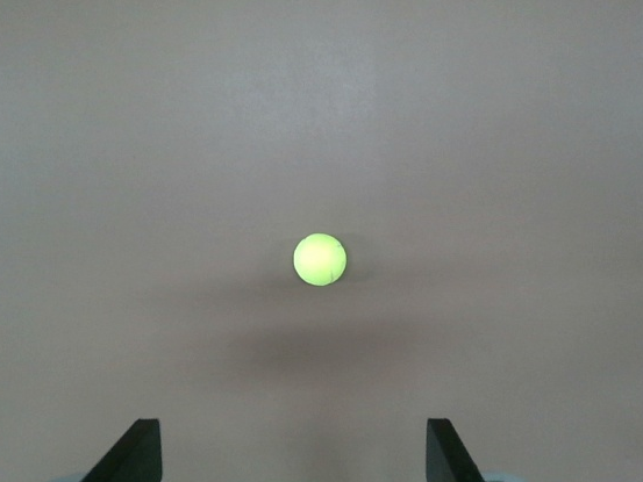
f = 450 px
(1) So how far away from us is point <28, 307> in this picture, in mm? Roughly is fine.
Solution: Point <28, 307> sits about 614 mm away.
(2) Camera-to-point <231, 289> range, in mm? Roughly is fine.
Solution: Roughly 609 mm from the viewpoint.
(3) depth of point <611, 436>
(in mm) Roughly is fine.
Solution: Depth: 642 mm.
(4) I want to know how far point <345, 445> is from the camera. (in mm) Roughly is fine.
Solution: 646 mm from the camera.
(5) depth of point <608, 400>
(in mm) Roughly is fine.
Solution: It's about 633 mm away.
